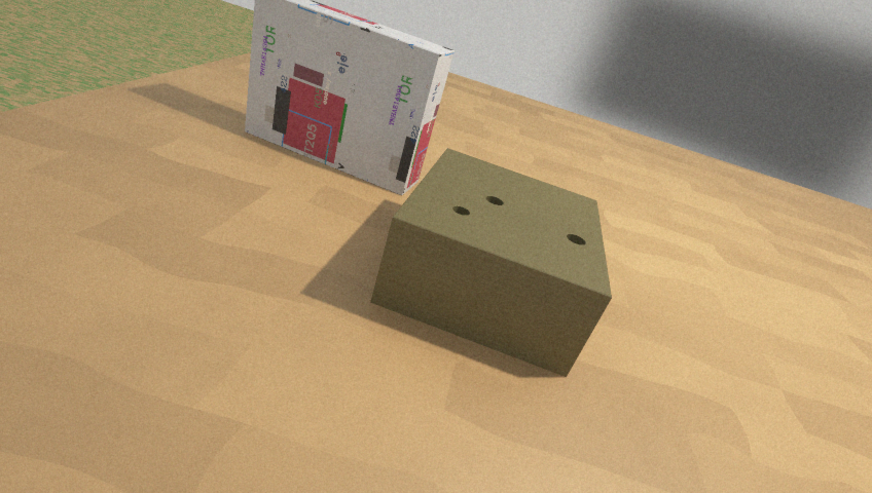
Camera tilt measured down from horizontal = 30°
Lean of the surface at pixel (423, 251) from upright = 0°
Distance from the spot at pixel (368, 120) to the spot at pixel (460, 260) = 0.213 m
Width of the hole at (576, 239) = 0.014 m
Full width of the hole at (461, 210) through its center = 0.012 m
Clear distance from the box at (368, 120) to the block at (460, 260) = 0.034 m
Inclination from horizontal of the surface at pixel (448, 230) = 1°
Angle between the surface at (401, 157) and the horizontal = 90°
